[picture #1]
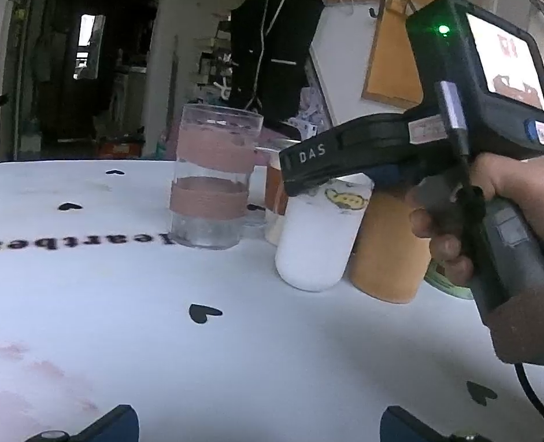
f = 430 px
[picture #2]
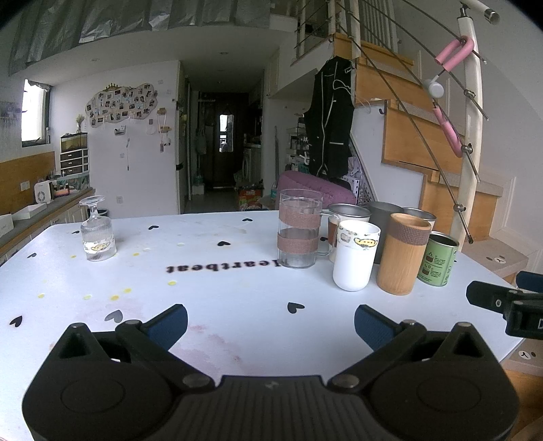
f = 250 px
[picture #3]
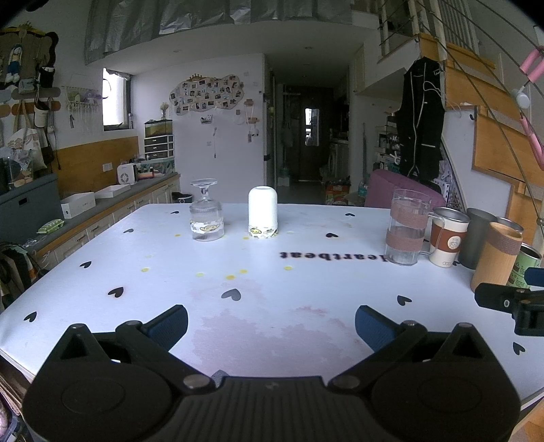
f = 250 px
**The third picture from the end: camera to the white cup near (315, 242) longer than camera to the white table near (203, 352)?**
Yes.

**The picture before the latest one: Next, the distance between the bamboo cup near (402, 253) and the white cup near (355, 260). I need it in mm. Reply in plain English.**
Straight-line distance, the bamboo cup near (402, 253) to the white cup near (355, 260): 74 millimetres.

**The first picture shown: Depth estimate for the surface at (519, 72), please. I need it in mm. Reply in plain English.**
The distance from the camera to the surface at (519, 72) is 178 millimetres.

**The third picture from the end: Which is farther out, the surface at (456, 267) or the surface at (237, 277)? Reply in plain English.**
Of the surface at (456, 267) and the surface at (237, 277), the one farther from the camera is the surface at (237, 277).

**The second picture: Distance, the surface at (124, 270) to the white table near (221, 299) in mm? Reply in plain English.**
Taking depth into account, the surface at (124, 270) and the white table near (221, 299) are 194 millimetres apart.

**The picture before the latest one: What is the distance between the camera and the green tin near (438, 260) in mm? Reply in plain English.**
Looking through the camera, the green tin near (438, 260) is about 361 millimetres away.

